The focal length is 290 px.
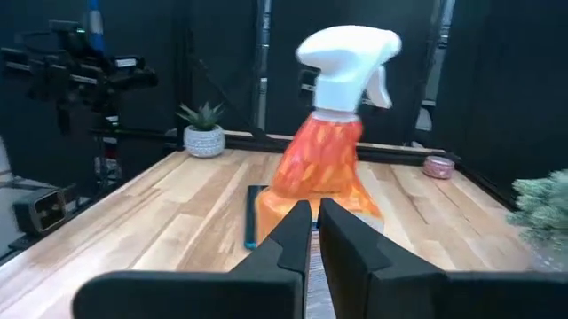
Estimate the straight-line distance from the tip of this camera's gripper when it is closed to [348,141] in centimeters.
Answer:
10.7

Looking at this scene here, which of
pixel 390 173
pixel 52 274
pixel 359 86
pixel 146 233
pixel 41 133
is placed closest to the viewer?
pixel 359 86

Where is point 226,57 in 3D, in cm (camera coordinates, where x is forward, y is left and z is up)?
(118.4, 24.2, 43.2)

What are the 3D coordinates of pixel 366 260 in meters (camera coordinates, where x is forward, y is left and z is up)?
(0.062, -0.018, -0.021)

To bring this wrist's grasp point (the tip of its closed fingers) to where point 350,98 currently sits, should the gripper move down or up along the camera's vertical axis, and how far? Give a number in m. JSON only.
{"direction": "up", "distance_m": 0.062}

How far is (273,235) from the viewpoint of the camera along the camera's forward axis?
76 millimetres

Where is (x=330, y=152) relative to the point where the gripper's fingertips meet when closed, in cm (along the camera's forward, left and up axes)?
(9.1, -2.1, 2.5)

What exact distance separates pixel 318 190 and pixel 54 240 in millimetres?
367

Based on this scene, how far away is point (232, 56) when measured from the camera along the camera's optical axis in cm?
118.1

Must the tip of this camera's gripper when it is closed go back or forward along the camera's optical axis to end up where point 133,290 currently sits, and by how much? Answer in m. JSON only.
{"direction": "back", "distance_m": 0.074}

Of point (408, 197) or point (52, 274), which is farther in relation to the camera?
point (408, 197)

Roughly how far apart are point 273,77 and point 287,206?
1.058 meters

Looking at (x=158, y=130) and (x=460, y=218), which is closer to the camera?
(x=460, y=218)

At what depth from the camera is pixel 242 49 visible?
1.168m

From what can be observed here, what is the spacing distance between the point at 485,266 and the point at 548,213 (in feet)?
0.330

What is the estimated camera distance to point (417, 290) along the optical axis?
41mm

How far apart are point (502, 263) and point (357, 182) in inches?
12.71

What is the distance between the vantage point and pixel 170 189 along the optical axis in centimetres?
52.8

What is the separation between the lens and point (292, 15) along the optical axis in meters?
1.097

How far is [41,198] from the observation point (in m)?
0.358

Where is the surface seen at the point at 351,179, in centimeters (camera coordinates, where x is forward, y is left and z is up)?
(21.0, -4.8, -1.3)

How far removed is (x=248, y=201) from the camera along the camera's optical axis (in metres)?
0.505

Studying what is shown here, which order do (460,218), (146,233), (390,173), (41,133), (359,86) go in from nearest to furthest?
(359,86) < (146,233) < (460,218) < (390,173) < (41,133)

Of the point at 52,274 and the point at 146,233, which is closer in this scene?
the point at 52,274

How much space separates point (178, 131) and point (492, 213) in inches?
28.92

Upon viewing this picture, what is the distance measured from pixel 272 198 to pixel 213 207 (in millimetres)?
290

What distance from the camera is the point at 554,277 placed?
0.114 feet
